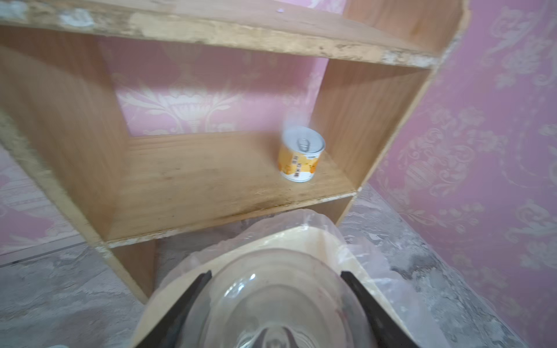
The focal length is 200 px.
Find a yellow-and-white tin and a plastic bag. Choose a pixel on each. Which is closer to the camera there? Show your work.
Yellow-and-white tin: at (302, 148), depth ≈ 31.6 cm
Plastic bag: at (397, 290), depth ≈ 19.2 cm
Comparison: 19.2 < 31.6
Closer: plastic bag
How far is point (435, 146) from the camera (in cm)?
57.2
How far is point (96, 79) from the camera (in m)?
0.247
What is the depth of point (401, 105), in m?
0.267
